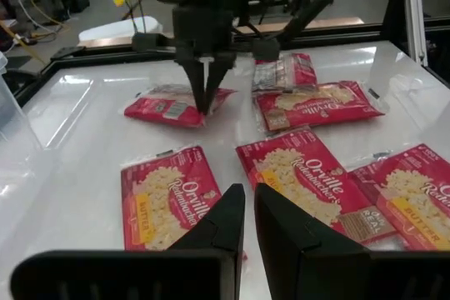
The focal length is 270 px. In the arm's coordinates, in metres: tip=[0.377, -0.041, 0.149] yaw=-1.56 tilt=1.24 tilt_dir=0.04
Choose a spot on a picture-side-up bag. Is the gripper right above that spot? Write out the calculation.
Picture-side-up bag: pixel (172, 196)
Spot straight below the gripper: below the image
Error right in the image: about -0.081 m
Error up in the image: about 0.128 m
Image right, in the arm's axes = (cos(yaw), sin(yaw)) = (cos(-1.56), sin(-1.56)) = (0.011, -1.000)
Image up, in the arm's axes = (-sin(yaw), cos(yaw)) = (1.000, 0.011)
Move = error right * image right + error up * image up = -0.081 * (0.011, -1.000) + 0.128 * (1.000, 0.011) = (0.127, 0.082) m
New position = tip + move = (0.377, -0.041) + (0.127, 0.082) = (0.504, 0.041) m
Distance to move = sqrt(0.127^2 + 0.082^2) = 0.151 m
Lined up (within 0.02 m)? 0.151 >= 0.02, so no
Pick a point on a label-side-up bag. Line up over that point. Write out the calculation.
Label-side-up bag: pixel (165, 108)
Spot straight below the gripper: below the image
Error right in the image: about -0.112 m
Error up in the image: about 0.288 m
Image right, in the arm's axes = (cos(yaw), sin(yaw)) = (cos(-1.56), sin(-1.56)) = (0.011, -1.000)
Image up, in the arm's axes = (-sin(yaw), cos(yaw)) = (1.000, 0.011)
Move = error right * image right + error up * image up = -0.112 * (0.011, -1.000) + 0.288 * (1.000, 0.011) = (0.287, 0.115) m
New position = tip + move = (0.377, -0.041) + (0.287, 0.115) = (0.664, 0.074) m
Distance to move = sqrt(0.287^2 + 0.115^2) = 0.309 m
Lined up to begin with (within 0.02 m)? 0.309 >= 0.02, so no
